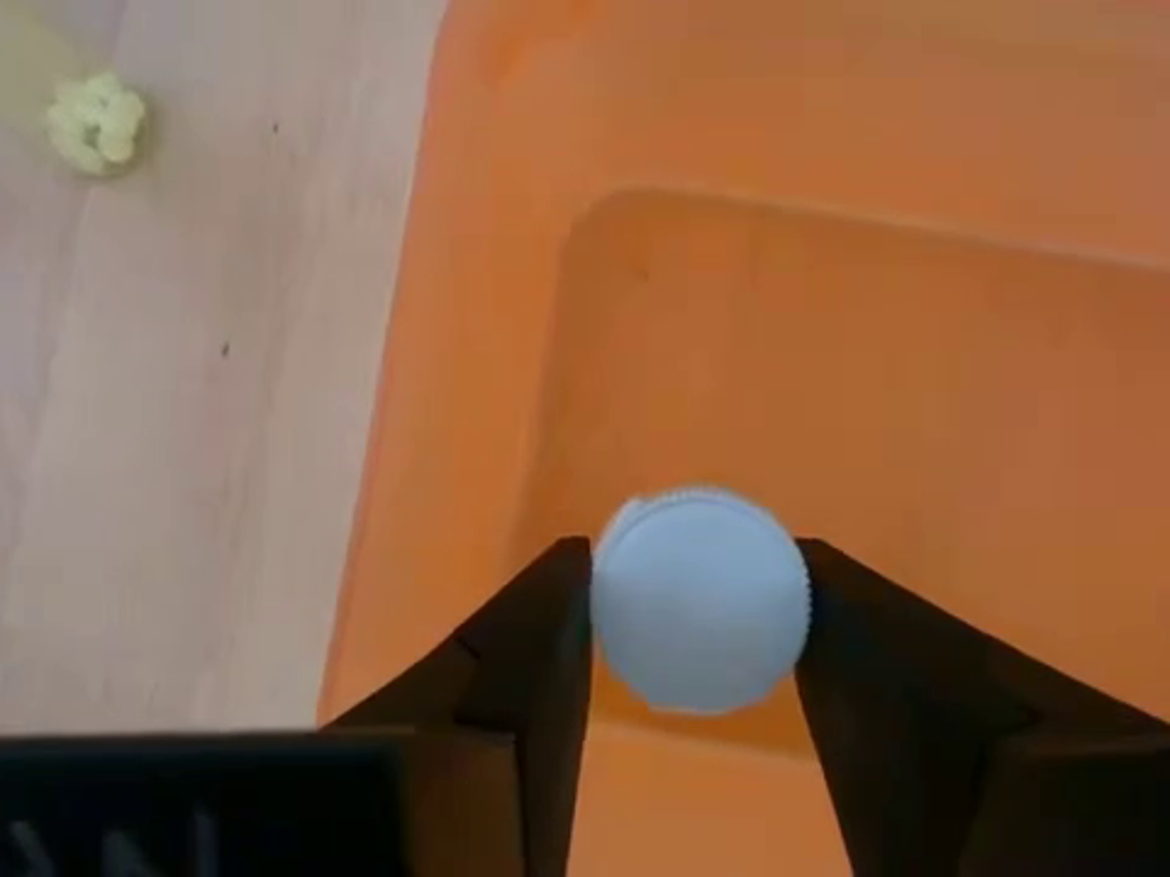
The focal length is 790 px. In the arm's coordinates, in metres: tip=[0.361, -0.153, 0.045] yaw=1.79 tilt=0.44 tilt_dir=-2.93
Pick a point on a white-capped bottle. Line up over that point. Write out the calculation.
White-capped bottle: pixel (700, 600)
Where the gripper would land: (689, 584)
Offset right in the image ≈ 0.000 m
Offset up in the image ≈ -0.001 m
Image right, in the arm's axes = (cos(yaw), sin(yaw)) = (cos(1.79), sin(1.79)) = (-0.217, 0.976)
Image up, in the arm's axes = (-sin(yaw), cos(yaw)) = (-0.976, -0.217)
Move = offset right × image right + offset up × image up = 0.000 × (-0.217, 0.976) + (-0.001) × (-0.976, -0.217) = (0.001, 0.000) m
New position = tip + move = (0.361, -0.153) + (0.001, 0.000) = (0.362, -0.153) m
Length of the move = √(0.001² + 0.000²) = 0.001 m
Already lined up (within 0.02 m)? 0.001 < 0.02, so yes
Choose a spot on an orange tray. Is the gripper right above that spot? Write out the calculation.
Orange tray: pixel (488, 291)
Where the gripper would land: (689, 584)
Offset right in the image ≈ -0.037 m
Offset up in the image ≈ 0.056 m
Image right, in the arm's axes = (cos(yaw), sin(yaw)) = (cos(1.79), sin(1.79)) = (-0.217, 0.976)
Image up, in the arm's axes = (-sin(yaw), cos(yaw)) = (-0.976, -0.217)
Move = offset right × image right + offset up × image up = -0.037 × (-0.217, 0.976) + 0.056 × (-0.976, -0.217) = (-0.047, -0.048) m
New position = tip + move = (0.361, -0.153) + (-0.047, -0.048) = (0.314, -0.201) m
Length of the move = √((-0.047)² + (-0.048)²) = 0.067 m
Lined up (within 0.02 m)? 0.067 ≥ 0.02, so no
